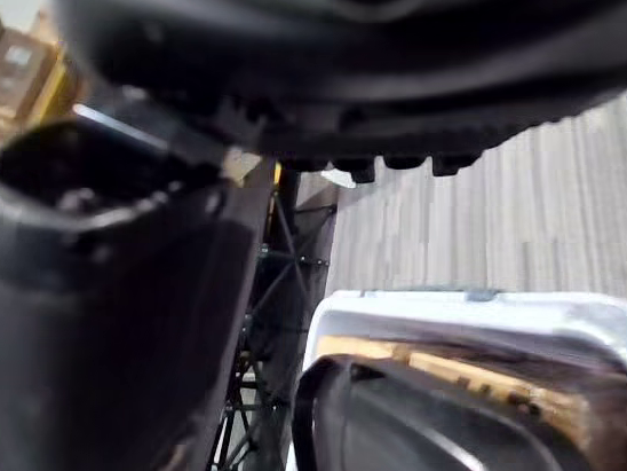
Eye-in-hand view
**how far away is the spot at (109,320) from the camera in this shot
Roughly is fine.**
About 0.04 m.

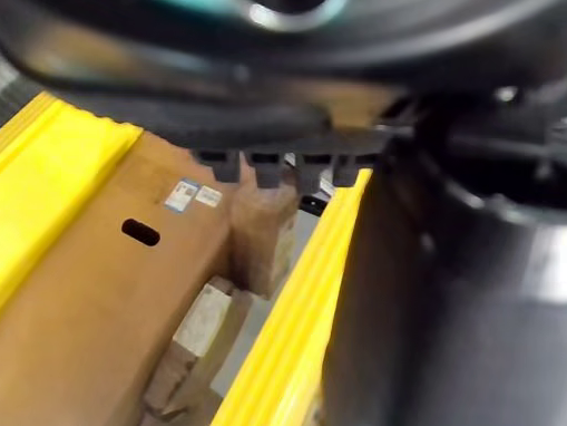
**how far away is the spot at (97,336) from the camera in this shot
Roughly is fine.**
About 0.51 m.

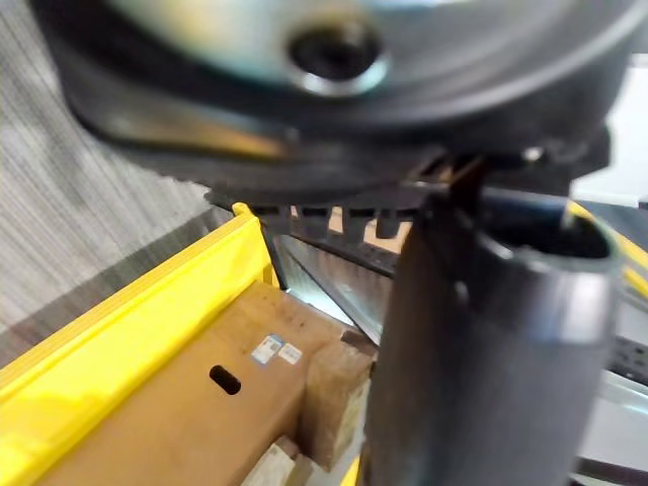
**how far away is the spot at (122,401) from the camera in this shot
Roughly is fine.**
About 0.58 m.

